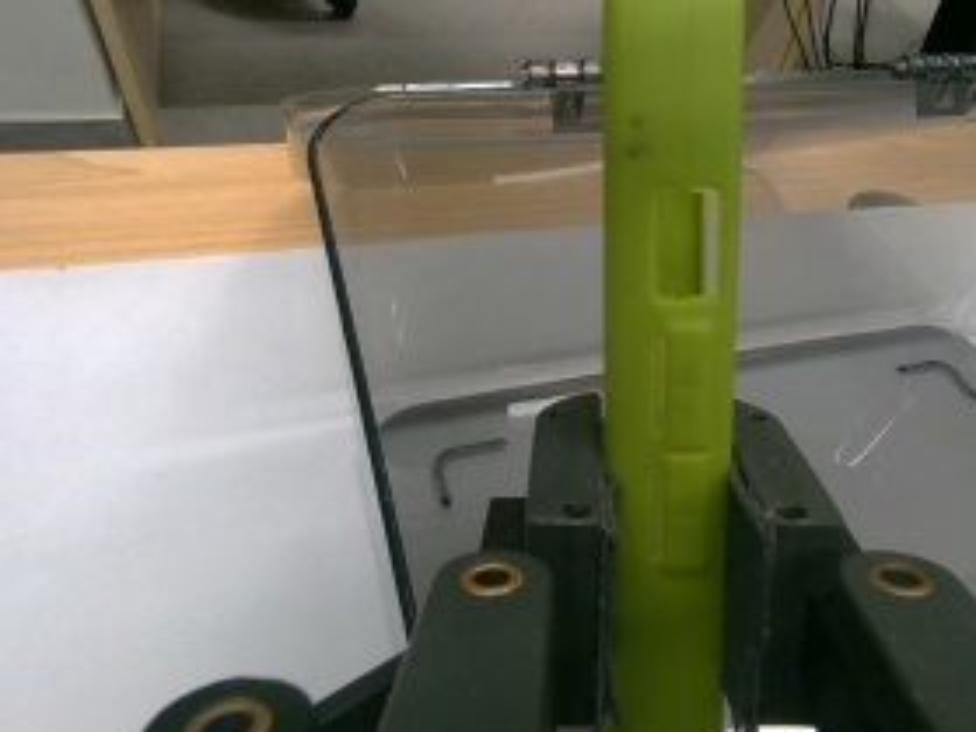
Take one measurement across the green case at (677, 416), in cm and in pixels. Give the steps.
Actual span ≈ 1.5 cm
Edges: (606, 416), (732, 416)
Span in pixels = 732 − 606 = 126 px
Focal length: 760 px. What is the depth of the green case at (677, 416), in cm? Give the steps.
Distance from the camera = focal length × actual span ÷ span in pixels = 760 × 1.5 ÷ 126 = 9.0 cm
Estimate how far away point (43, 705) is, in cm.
16.4
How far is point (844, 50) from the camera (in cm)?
166.7
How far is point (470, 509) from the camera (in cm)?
20.8
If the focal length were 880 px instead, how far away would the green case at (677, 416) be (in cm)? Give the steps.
Distance from the camera = focal length × actual span ÷ span in pixels = 880 × 1.5 ÷ 126 = 10.5 cm
